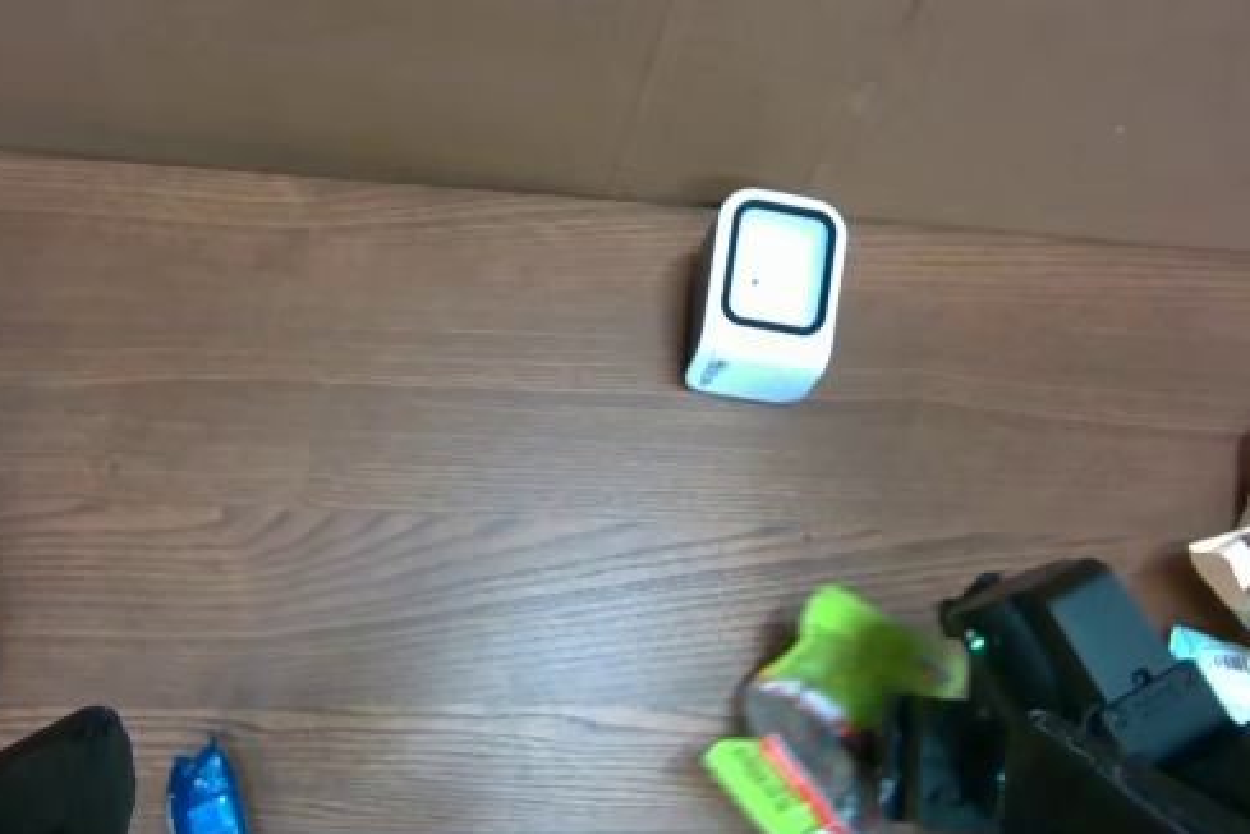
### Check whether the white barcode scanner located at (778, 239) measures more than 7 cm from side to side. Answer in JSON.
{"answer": true}

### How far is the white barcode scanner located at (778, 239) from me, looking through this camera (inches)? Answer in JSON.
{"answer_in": 21.7}

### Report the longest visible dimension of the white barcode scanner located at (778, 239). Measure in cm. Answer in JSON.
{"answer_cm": 13.8}

